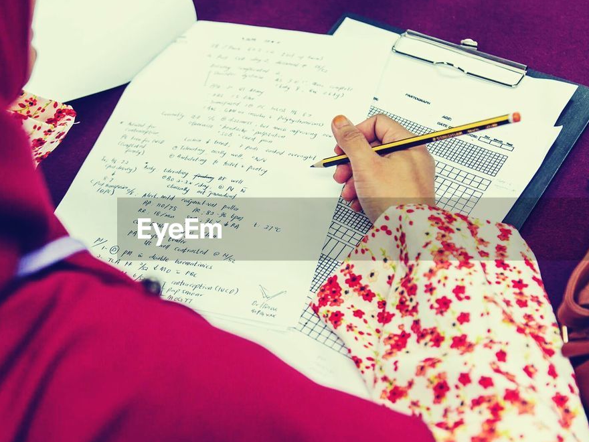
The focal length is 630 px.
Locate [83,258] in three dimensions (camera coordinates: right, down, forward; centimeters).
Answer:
(-16, 3, 46)

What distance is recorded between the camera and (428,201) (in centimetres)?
66

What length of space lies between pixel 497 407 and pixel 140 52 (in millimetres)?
637

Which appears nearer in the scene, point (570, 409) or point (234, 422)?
point (234, 422)

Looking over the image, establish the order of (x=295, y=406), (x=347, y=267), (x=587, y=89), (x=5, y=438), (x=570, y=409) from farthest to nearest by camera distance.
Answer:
(x=587, y=89)
(x=347, y=267)
(x=570, y=409)
(x=295, y=406)
(x=5, y=438)

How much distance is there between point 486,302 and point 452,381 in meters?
0.08

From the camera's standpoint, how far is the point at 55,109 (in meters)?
0.81

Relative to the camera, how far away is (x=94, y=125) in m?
0.81

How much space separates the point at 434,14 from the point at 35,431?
0.74 metres

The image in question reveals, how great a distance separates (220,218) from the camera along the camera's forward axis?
27.6 inches

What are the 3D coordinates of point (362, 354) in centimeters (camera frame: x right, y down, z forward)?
(6, 12, 58)

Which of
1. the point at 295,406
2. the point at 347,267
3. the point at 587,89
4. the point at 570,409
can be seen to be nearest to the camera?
the point at 295,406

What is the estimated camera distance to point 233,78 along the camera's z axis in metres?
0.83

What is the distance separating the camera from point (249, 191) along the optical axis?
719 millimetres

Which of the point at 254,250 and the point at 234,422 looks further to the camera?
the point at 254,250

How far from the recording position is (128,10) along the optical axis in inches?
33.6

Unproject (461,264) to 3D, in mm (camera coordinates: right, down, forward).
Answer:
(148, 38, 570)

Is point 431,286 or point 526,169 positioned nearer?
point 431,286

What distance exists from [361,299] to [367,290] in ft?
0.04

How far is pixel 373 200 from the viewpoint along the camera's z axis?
66 centimetres

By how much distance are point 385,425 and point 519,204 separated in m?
0.33

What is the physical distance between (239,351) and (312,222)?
278 millimetres

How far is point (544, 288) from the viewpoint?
0.62 meters
